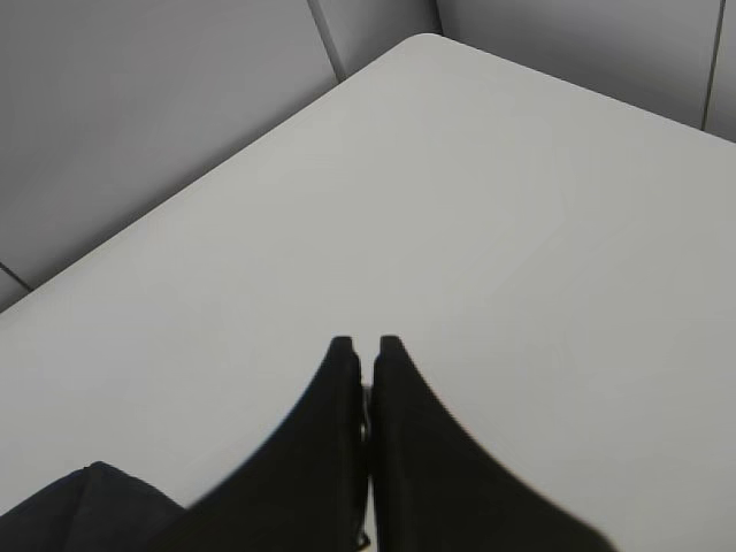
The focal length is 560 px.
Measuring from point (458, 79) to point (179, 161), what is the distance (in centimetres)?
30.2

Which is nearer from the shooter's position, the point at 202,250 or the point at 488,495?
the point at 488,495

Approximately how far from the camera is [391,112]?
566mm

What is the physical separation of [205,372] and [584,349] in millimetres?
272

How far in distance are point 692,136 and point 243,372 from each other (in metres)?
0.386

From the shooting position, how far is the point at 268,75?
2.035 ft

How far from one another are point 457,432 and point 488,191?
0.399m

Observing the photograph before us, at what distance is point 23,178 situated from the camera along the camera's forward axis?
51.2 cm

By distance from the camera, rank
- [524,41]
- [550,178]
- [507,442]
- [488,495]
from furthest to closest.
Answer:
1. [524,41]
2. [550,178]
3. [507,442]
4. [488,495]

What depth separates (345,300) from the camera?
17.12 inches

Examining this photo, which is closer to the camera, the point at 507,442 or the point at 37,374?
the point at 507,442

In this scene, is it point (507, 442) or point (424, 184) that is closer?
point (507, 442)

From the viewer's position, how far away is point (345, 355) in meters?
0.104

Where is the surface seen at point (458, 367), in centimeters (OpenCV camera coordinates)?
(5.8, 7.4, 37.2)

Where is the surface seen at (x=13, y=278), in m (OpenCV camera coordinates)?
(-0.344, 0.023, 0.549)

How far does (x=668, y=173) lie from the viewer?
1.385 feet

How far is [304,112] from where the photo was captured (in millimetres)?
611

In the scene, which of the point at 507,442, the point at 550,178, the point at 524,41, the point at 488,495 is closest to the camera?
the point at 488,495

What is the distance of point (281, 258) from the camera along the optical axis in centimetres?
48.2

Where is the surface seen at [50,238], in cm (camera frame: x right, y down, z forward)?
(-31.2, -1.6, 55.5)

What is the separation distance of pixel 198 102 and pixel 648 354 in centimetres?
47.4

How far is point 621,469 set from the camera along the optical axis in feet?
1.008

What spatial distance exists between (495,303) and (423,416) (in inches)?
12.63
